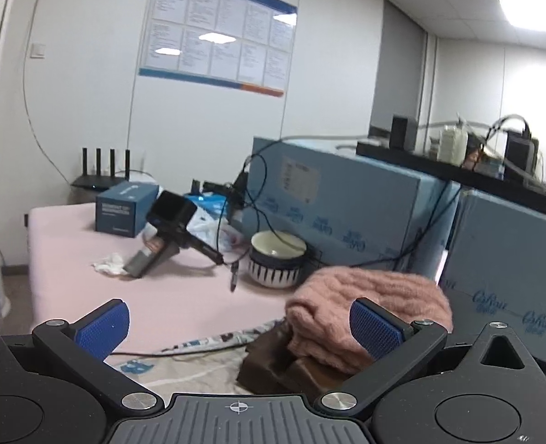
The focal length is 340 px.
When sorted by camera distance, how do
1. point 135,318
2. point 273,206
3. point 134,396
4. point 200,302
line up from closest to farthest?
point 134,396 < point 135,318 < point 200,302 < point 273,206

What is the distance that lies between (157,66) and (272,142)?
1489 millimetres

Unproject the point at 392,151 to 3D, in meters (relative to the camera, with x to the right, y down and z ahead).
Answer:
(0.226, -0.131, 0.604)

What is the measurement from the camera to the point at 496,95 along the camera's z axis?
308.4 cm

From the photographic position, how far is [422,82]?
143.37 inches

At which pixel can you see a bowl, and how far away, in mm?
(276, 258), 629 mm

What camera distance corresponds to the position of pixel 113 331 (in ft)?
0.37

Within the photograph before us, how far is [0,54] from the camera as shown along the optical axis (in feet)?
3.20

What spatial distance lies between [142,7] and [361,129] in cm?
226.5

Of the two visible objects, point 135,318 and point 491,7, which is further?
point 491,7

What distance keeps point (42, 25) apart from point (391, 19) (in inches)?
127.67

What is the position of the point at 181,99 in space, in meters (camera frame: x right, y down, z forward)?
(-0.572, -0.775, 2.004)

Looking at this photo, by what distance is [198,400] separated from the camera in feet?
0.20

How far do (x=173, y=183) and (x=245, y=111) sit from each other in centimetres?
72.8

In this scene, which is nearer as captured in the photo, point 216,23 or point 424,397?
point 424,397

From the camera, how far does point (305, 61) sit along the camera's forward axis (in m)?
2.51

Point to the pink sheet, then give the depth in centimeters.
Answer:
[147, 293], 55.3 centimeters

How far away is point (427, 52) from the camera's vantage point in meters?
3.55

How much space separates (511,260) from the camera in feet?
1.25
